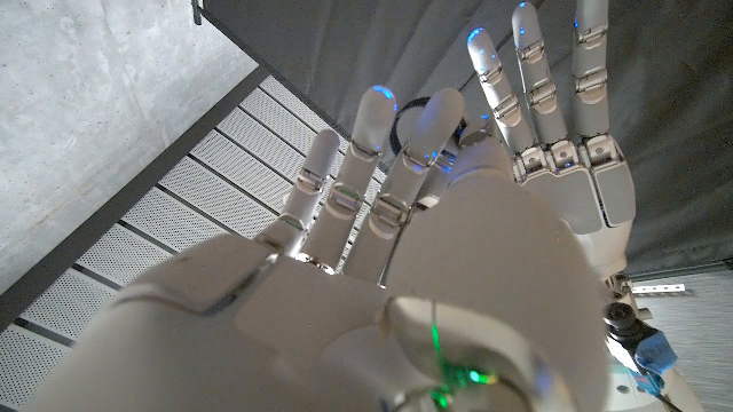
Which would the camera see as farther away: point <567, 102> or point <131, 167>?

point <131, 167>

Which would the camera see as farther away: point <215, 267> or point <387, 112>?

point <387, 112>

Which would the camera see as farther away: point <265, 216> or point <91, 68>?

point <265, 216>

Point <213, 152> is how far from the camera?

approximately 136.6 centimetres

